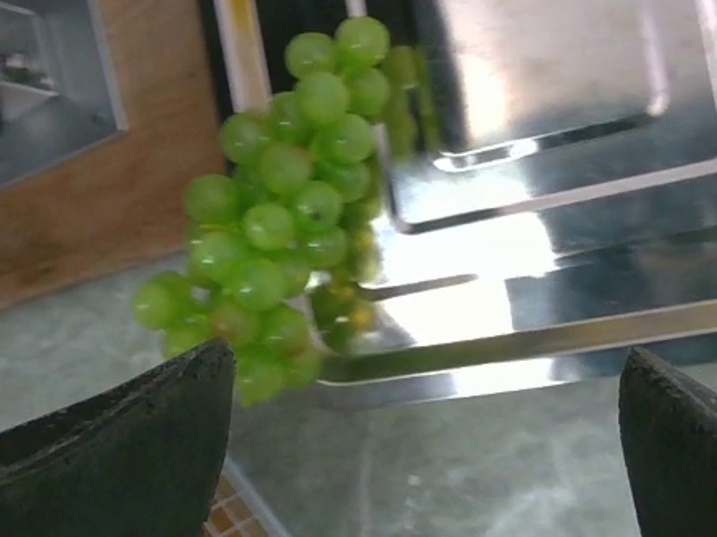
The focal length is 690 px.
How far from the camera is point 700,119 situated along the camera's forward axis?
0.225m

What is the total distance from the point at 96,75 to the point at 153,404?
0.915ft

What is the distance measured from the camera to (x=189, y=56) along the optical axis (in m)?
0.326

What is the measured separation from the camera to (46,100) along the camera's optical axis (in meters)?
0.368

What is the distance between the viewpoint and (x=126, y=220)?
35.1 cm

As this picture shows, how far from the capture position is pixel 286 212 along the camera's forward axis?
10.01 inches

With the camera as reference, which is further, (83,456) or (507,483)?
(507,483)

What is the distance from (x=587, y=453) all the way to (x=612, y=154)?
114 mm

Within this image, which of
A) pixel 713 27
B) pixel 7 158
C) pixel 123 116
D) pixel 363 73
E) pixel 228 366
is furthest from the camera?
pixel 7 158

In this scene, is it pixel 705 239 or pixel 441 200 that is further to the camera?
pixel 441 200

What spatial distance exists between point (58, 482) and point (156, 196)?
0.874 ft

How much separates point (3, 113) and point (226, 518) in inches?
8.77

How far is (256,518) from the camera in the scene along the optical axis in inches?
12.83

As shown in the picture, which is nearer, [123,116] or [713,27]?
[713,27]

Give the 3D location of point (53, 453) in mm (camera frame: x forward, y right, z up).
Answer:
(91, -37, -23)

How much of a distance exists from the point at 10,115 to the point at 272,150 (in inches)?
7.25

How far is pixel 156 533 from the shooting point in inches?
4.51

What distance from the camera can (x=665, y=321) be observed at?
0.763 feet

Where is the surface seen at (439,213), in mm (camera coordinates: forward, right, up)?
(269, 33, 22)

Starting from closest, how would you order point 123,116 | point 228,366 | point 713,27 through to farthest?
point 228,366
point 713,27
point 123,116

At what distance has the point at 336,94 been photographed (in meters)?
0.247

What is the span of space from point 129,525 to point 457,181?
18.9 cm

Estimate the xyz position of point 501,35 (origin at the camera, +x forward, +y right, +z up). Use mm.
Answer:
(254, 54, 88)
